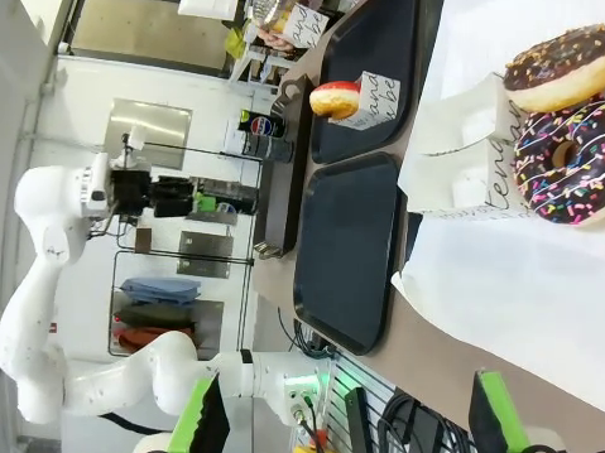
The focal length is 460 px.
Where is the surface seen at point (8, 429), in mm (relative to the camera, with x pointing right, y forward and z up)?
(-2425, 2948, -1593)

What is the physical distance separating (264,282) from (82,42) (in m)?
3.359

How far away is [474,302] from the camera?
36.5 cm

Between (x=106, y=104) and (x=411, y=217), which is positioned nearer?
(x=411, y=217)

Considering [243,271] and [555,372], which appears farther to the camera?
[243,271]

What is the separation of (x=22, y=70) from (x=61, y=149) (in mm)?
774

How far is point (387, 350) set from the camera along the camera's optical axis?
0.513 metres

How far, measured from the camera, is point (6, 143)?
272.5 centimetres

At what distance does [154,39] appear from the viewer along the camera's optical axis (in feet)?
11.245

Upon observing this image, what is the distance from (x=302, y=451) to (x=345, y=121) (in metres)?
0.655

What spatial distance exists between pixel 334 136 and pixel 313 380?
20.51 inches

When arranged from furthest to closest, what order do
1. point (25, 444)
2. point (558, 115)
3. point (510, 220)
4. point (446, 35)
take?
1. point (25, 444)
2. point (446, 35)
3. point (510, 220)
4. point (558, 115)

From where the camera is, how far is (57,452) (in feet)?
10.390

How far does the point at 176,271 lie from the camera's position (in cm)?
333.0

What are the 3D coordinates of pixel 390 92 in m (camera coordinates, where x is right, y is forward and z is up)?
(0.106, 0.541, 0.165)

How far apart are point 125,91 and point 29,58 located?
33.36 inches

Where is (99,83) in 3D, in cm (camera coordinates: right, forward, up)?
(-162.3, 332.9, 115.1)

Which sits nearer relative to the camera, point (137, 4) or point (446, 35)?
point (446, 35)

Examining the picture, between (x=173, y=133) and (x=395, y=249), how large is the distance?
3259 mm

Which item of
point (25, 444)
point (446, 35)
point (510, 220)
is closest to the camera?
point (510, 220)

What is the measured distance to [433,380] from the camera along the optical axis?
1.393 ft

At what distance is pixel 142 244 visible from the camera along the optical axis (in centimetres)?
326.7

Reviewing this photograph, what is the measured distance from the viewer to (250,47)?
2379 mm
